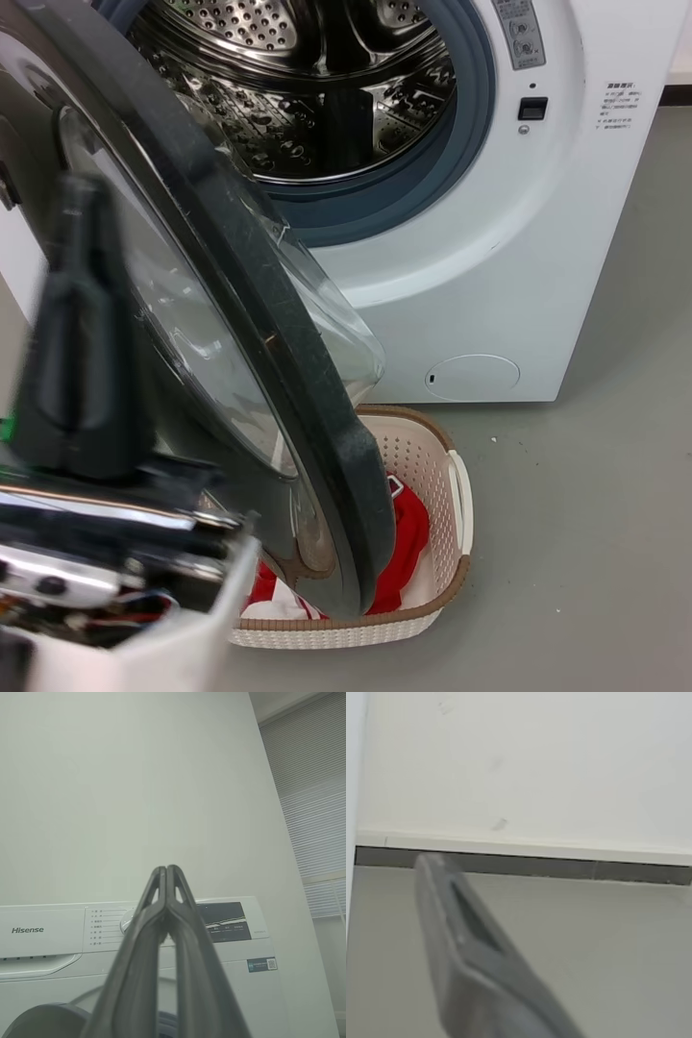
So how far away from us is the point at (622, 991) in this picture?
Answer: about 988 mm
I'd like the distance from the camera to the point at (585, 938).
Answer: about 1088 mm
I'm trying to tell which is farther from the camera, the point at (459, 735) or the point at (598, 891).
Answer: the point at (598, 891)
How far is the point at (515, 778) from me, looking through this camera?
Answer: about 1113 mm
please estimate depth for the point at (563, 910)
Answer: about 1147 mm
How far from the camera would you say the point at (479, 861) is?
Answer: about 1177 mm
